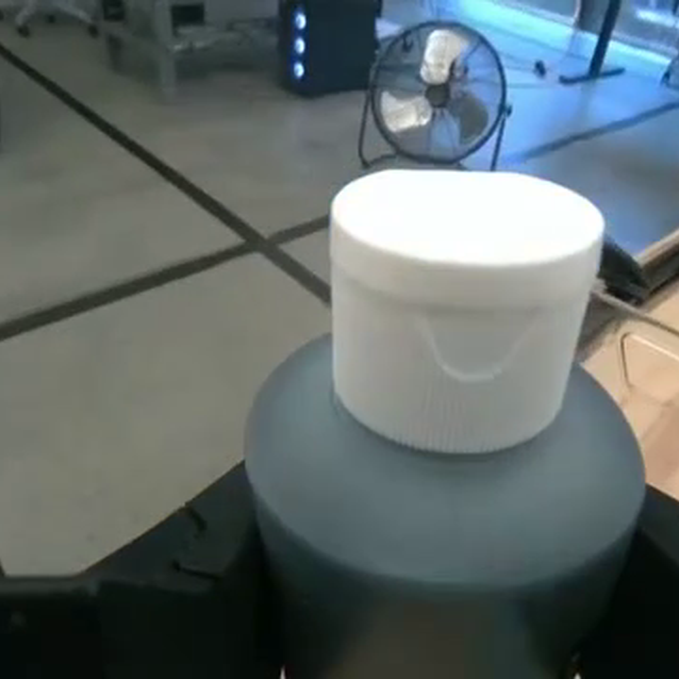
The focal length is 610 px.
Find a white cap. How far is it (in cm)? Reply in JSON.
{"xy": [463, 246], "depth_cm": 6.0}
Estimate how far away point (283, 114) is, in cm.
300.7
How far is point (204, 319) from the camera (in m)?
1.755
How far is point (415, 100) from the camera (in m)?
2.492
